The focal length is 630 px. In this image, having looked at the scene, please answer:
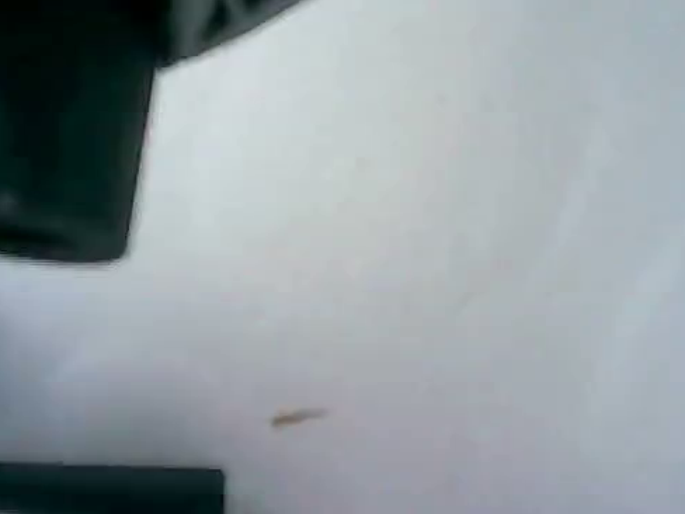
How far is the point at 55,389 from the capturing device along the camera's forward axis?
215 mm

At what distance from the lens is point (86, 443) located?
21.6 centimetres

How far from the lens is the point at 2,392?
0.215 m

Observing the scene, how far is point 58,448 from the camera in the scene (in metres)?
0.216

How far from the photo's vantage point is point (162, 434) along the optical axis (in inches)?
8.62

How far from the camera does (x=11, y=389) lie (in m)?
0.215

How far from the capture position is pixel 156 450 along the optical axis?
219 millimetres

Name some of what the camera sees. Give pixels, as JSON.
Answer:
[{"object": "black sleeve", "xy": [24, 134]}]

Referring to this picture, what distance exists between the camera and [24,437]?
0.706 ft
